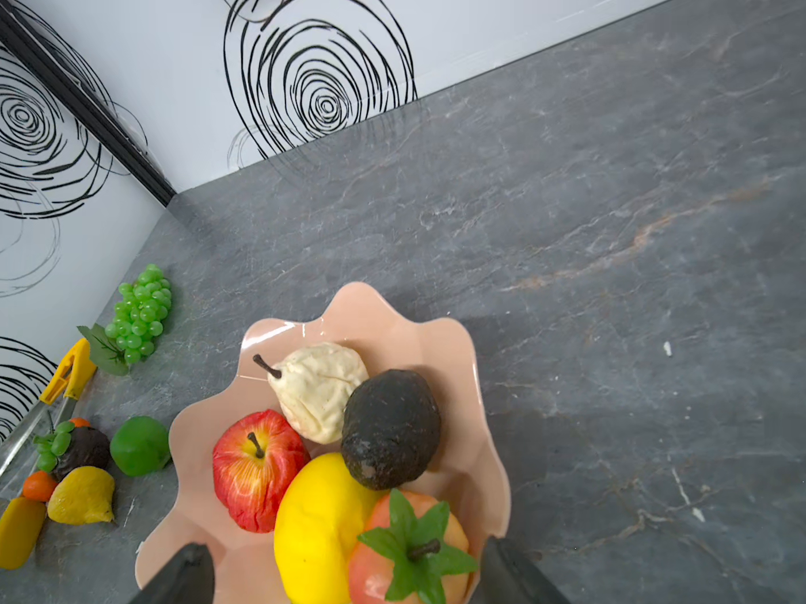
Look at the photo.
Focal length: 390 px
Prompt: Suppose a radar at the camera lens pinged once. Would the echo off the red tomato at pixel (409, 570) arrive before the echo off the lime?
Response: yes

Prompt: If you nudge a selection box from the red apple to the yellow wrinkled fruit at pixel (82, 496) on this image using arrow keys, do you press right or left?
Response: left

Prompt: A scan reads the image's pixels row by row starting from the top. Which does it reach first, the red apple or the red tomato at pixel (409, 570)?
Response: the red apple

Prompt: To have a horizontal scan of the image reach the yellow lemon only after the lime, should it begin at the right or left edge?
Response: left

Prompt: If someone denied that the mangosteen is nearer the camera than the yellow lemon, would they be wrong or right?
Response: right

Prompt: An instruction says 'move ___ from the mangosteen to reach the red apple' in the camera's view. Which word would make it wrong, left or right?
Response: left

